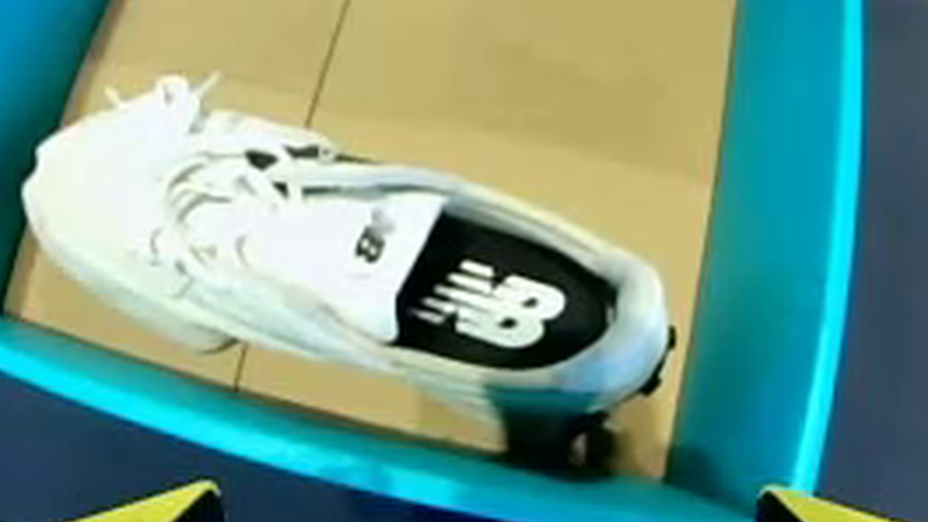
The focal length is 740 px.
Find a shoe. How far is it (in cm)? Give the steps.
Position in the image: (218, 225)
Opposite edges: (314, 354), (383, 167)
Size in the image = √((383 − 314)² + (354 − 167)²) = 199 px
True size ≈ 6.9 cm
Depth = focal length × true size / size in the image = 740 × 6.9 / 199 = 25.7 cm
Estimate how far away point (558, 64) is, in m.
0.378
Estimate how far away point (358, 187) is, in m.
0.257
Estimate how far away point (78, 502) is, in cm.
31.9
